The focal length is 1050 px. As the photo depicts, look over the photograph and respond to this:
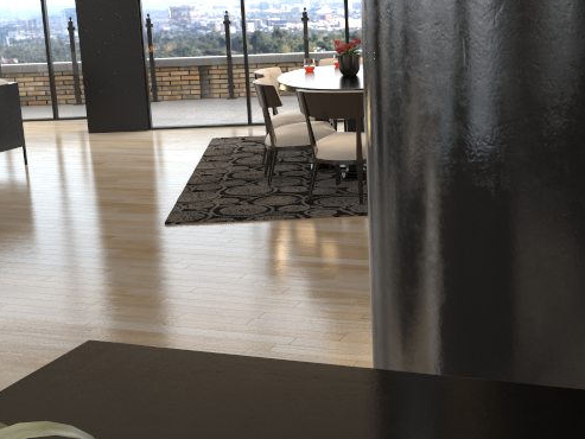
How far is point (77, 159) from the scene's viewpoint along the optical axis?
389 inches

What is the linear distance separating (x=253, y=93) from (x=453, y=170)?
9336mm

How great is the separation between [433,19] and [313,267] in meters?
3.70

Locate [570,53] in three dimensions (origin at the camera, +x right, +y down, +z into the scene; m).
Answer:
(0.59, -0.35, 2.22)

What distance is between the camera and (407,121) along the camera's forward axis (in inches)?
90.6

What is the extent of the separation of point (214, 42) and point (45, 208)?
4.15 meters

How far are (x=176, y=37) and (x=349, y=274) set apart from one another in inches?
250

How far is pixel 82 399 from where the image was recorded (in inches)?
53.7

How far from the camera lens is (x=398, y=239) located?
7.83 ft

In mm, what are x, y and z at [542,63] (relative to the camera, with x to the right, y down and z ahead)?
(532, -331, 2214)

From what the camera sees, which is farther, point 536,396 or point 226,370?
point 226,370

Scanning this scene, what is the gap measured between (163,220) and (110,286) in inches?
61.4

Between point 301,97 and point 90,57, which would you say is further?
point 90,57

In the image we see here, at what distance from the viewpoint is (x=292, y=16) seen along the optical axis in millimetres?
11301

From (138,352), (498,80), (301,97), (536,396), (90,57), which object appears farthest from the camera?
(90,57)

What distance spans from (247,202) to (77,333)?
2788 mm

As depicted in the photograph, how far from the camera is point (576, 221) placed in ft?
7.57

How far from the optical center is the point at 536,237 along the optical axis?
230 cm

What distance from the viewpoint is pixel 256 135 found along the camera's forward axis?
420 inches

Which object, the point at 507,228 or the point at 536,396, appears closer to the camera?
the point at 536,396

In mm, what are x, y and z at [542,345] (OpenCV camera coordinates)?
(571, 288, 2358)

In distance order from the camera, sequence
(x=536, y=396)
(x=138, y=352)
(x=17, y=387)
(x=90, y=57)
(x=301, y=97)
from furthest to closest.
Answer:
(x=90, y=57), (x=301, y=97), (x=138, y=352), (x=17, y=387), (x=536, y=396)

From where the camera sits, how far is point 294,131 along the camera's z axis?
8027 millimetres
